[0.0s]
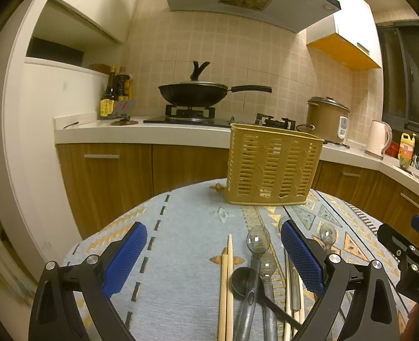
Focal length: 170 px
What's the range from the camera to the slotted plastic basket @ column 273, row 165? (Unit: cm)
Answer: Roughly 29.3 cm.
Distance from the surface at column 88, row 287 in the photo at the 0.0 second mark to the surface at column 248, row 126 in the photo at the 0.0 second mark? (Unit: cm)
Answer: Roughly 34.2 cm.
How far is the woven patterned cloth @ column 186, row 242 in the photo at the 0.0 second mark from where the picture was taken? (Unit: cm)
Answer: Roughly 22.1 cm.
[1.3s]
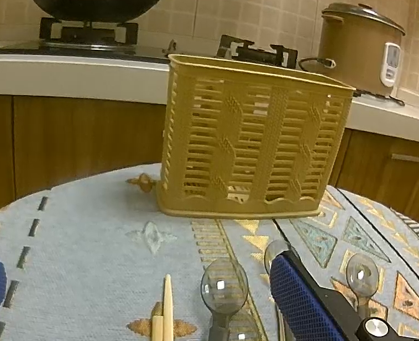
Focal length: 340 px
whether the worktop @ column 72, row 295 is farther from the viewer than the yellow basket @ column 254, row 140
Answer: No.
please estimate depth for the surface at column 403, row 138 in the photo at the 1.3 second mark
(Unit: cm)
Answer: Roughly 66.2 cm.
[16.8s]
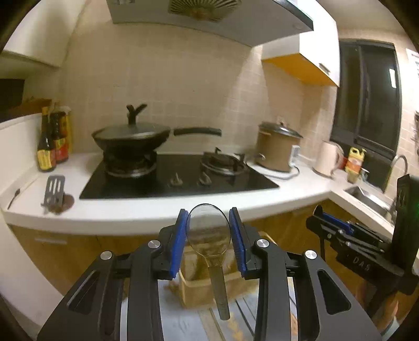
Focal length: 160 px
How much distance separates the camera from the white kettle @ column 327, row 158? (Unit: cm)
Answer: Roughly 85.7 cm.
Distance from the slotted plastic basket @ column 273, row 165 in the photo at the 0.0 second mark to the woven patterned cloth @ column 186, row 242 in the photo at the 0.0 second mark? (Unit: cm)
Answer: Roughly 19.5 cm.
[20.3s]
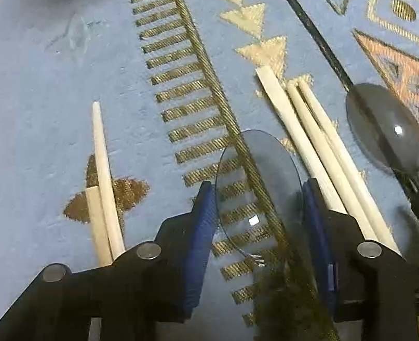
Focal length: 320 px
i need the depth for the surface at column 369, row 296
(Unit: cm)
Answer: Roughly 6.7 cm.
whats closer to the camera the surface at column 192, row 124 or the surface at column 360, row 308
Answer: The surface at column 360, row 308.
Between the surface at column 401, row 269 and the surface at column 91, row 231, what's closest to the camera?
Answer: The surface at column 401, row 269.
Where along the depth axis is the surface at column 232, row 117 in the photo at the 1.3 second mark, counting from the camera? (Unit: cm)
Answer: Roughly 29.3 cm.
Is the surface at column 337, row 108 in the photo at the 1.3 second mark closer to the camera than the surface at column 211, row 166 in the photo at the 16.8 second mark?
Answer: Yes.
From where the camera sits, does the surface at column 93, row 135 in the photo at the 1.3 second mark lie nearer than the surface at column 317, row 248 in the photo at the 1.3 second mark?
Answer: No.
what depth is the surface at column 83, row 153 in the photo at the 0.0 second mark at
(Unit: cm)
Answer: Roughly 45.8 cm.
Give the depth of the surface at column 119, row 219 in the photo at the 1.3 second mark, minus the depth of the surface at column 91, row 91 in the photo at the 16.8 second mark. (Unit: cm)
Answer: -29.1 cm.
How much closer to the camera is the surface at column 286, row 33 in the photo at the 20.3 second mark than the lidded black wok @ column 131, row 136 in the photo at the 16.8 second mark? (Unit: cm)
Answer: 27.6 cm.
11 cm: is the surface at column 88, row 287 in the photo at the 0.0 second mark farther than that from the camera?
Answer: No.
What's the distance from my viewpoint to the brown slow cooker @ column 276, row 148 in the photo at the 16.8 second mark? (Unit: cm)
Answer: Roughly 77.8 cm.
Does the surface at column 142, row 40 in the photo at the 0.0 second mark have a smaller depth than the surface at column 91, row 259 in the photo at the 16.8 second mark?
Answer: No.
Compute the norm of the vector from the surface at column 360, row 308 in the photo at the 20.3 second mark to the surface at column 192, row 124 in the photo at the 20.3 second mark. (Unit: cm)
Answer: Roughly 10.4 cm.
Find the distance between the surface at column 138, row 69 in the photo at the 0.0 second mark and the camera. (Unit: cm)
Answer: Roughly 87.0 cm.
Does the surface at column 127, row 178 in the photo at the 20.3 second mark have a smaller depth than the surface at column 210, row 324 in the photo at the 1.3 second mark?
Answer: Yes.
